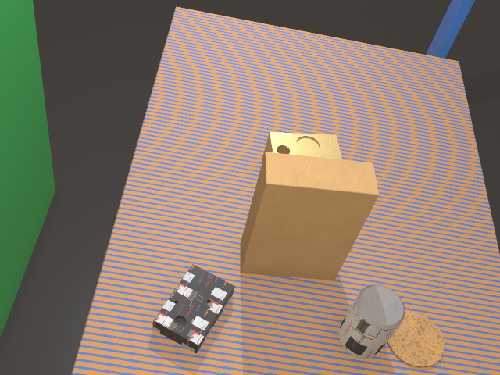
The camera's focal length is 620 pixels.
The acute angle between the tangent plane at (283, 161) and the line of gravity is 90 degrees.
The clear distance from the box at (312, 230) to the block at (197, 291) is 0.043 m.
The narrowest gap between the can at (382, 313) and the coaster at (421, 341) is 0.008 m.
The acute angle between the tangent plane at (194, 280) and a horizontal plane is 0 degrees.
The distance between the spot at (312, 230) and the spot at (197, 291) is 0.206 m.
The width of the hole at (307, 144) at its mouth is 0.044 m.
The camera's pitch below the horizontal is 50 degrees.
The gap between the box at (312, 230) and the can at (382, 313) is 0.071 m.
